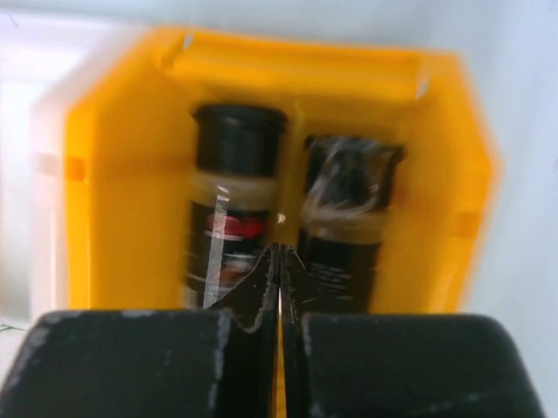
Say the depth of the dark bottle at [233, 183]. [cm]
Answer: 14.3 centimeters.
Should you shift left or right to be lined up with the dark bottle at [233, 183]?
Answer: Left.
Hey, is the orange bin at [131, 134] within 10 centimeters of your fingertips right now?
Answer: Yes.
